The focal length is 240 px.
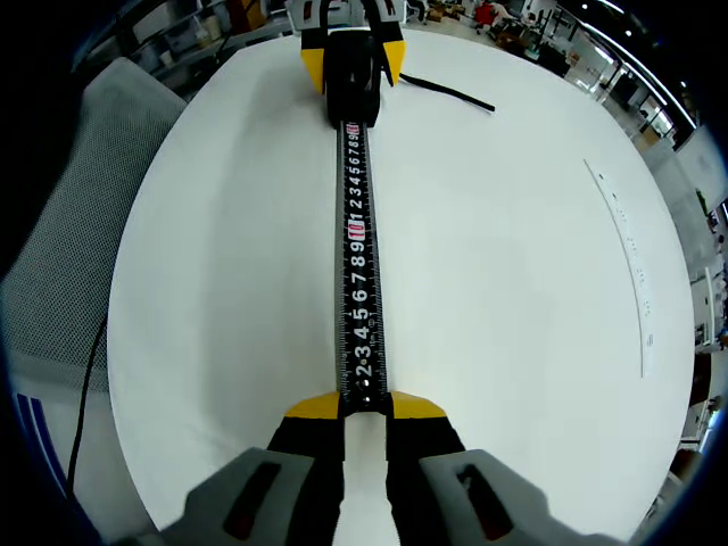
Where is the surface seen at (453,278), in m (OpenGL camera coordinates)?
(0.054, 0.002, -0.146)

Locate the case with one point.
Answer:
(350, 68)

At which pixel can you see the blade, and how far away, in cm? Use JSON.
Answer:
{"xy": [355, 239], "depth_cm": 14.1}

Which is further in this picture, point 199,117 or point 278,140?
point 199,117

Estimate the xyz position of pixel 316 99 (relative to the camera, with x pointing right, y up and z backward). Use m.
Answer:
(-0.054, 0.194, -0.198)

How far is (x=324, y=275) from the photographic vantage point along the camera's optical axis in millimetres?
145

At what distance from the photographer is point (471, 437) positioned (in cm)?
11.8

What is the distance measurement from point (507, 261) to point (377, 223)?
0.317 ft

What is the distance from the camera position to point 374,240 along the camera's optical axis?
0.14m

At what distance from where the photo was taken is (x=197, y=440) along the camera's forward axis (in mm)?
110

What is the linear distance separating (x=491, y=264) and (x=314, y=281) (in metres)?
0.12

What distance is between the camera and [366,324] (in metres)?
0.13

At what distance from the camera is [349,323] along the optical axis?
0.413 ft

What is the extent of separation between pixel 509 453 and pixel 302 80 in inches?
16.80

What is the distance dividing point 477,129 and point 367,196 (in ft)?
0.51

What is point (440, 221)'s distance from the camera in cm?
15.7

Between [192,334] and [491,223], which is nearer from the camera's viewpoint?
[192,334]

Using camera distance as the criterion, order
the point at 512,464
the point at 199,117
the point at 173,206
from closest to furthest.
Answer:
the point at 512,464
the point at 173,206
the point at 199,117

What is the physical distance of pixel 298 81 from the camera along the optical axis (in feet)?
0.70
